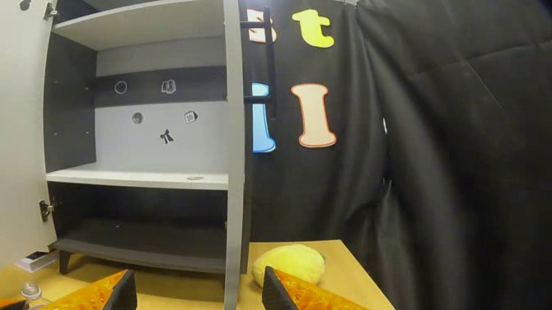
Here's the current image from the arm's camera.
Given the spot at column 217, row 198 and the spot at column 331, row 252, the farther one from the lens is the spot at column 331, row 252.
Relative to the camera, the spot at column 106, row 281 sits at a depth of 105 millimeters.
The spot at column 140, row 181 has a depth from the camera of 497 millimeters.
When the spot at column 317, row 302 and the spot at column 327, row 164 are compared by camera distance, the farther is the spot at column 327, row 164.
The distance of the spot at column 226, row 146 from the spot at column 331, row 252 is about 589 millimeters.
